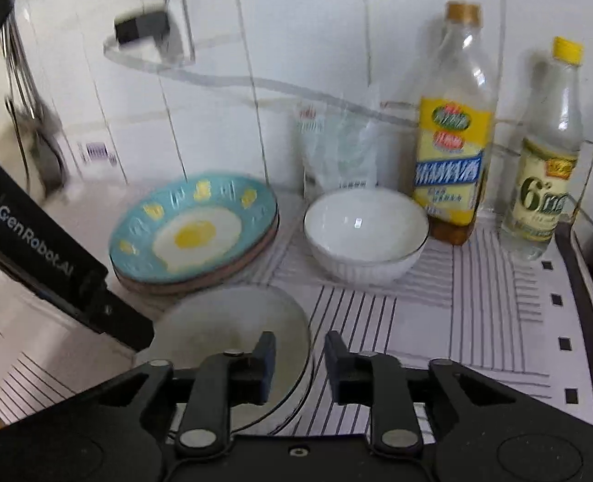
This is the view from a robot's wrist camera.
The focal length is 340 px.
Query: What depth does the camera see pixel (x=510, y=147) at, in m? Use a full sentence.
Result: The z-distance from the camera to pixel (x=510, y=147) is 0.326 m.
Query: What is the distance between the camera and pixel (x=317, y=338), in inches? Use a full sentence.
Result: Measured from the camera, pixel (x=317, y=338) is 10.9 in away.
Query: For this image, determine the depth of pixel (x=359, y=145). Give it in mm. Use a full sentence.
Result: From the lens, pixel (x=359, y=145) is about 362 mm away.
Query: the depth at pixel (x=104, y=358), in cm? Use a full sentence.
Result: Relative to the camera, pixel (x=104, y=358) sits at a depth of 26.5 cm.
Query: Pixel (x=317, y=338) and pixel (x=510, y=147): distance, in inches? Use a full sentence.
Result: Between pixel (x=317, y=338) and pixel (x=510, y=147), the distance is 12.0 in.
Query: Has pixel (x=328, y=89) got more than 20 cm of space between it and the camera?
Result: Yep
